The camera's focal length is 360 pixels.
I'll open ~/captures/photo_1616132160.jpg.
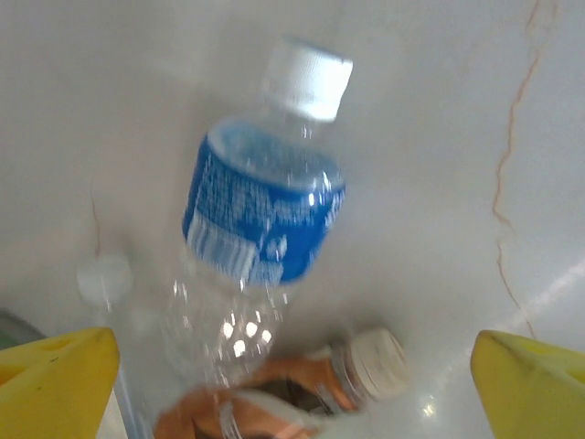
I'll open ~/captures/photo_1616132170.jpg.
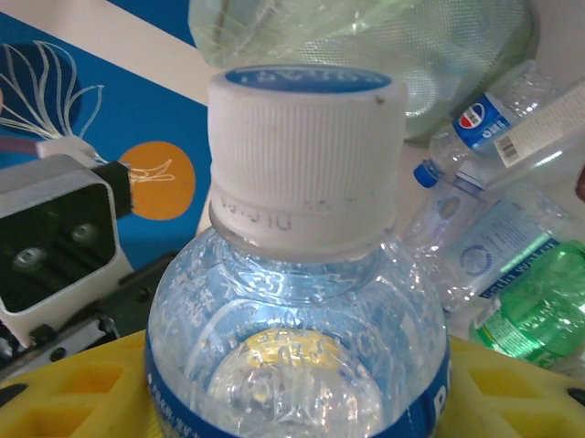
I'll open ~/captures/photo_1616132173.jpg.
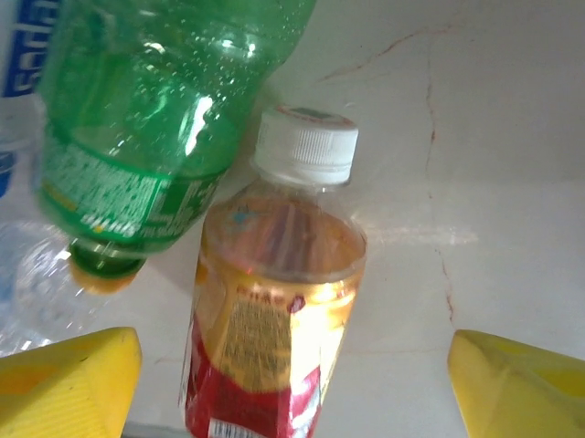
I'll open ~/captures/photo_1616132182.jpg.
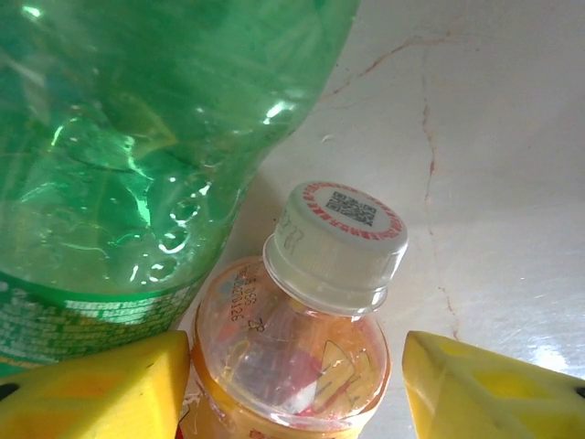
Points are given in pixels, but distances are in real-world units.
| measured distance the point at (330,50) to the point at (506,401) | 8 centimetres |
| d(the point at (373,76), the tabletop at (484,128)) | 3 centimetres |
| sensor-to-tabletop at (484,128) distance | 10 centimetres |
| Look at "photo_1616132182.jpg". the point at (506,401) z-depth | 6 centimetres |
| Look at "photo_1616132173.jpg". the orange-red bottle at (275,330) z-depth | 11 centimetres |
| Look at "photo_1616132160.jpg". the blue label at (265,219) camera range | 13 centimetres |
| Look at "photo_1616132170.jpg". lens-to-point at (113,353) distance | 8 centimetres |
